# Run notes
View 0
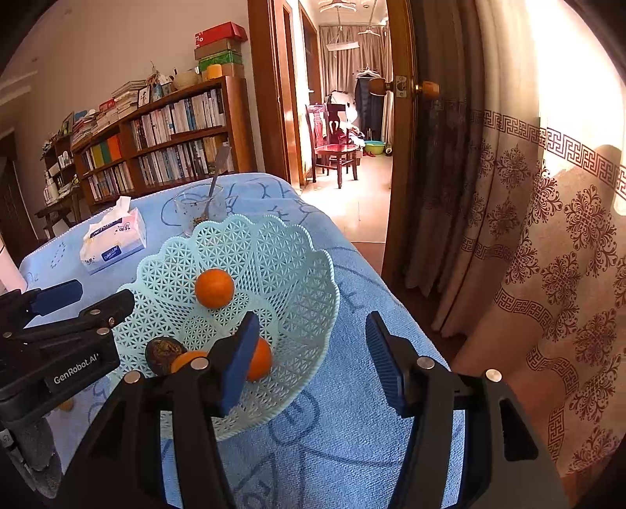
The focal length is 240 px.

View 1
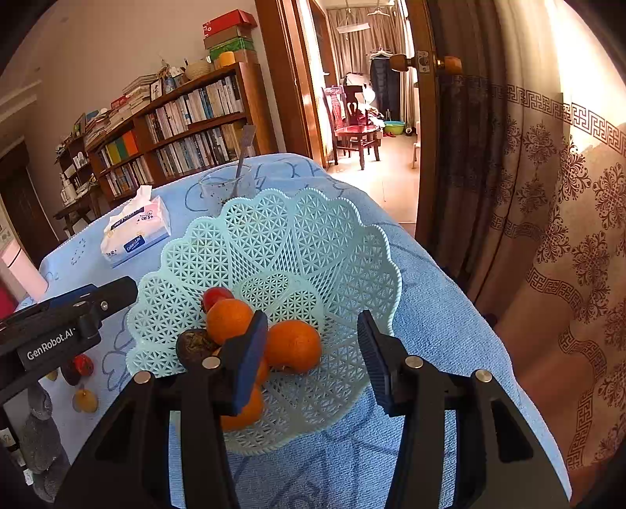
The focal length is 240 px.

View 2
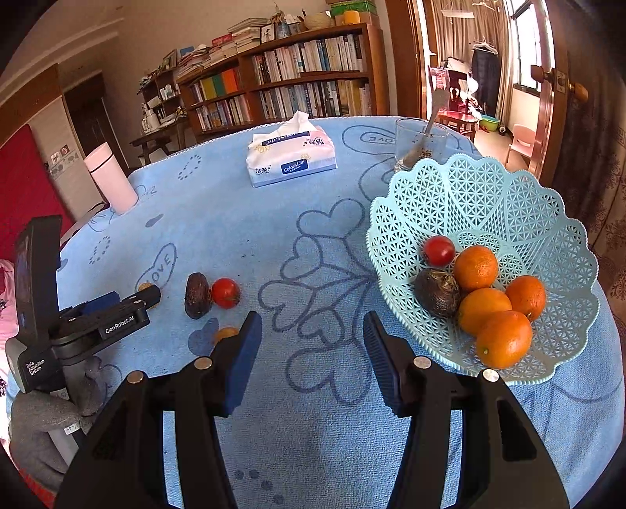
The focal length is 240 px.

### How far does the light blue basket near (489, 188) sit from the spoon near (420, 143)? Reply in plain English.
The vector from the spoon near (420, 143) to the light blue basket near (489, 188) has a length of 0.102 m.

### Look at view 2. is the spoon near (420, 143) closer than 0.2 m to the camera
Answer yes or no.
No.

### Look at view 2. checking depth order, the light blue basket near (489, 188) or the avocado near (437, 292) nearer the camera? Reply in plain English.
Measured from the camera, the closer of the light blue basket near (489, 188) and the avocado near (437, 292) is the avocado.

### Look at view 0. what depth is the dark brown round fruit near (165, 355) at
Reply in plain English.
The estimated depth of the dark brown round fruit near (165, 355) from the camera is 0.161 m.

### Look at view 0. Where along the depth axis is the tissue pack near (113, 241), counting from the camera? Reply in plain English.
The tissue pack near (113, 241) lies at roughly 0.291 m from the camera.

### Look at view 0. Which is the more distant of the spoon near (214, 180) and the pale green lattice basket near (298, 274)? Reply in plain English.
As for the spoon near (214, 180) and the pale green lattice basket near (298, 274), the farther away is the spoon.

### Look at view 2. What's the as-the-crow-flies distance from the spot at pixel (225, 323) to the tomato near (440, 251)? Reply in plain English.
The vector from the spot at pixel (225, 323) to the tomato near (440, 251) has a length of 0.190 m.

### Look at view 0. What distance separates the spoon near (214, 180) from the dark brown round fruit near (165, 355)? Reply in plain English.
The estimated distance from the dark brown round fruit near (165, 355) to the spoon near (214, 180) is 0.254 m.

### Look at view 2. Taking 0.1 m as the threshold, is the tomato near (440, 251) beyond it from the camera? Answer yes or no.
Yes.

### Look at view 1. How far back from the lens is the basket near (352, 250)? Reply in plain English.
The estimated depth of the basket near (352, 250) from the camera is 0.185 m.

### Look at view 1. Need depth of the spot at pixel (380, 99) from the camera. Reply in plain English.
The camera is separated from the spot at pixel (380, 99) by 3.546 m.

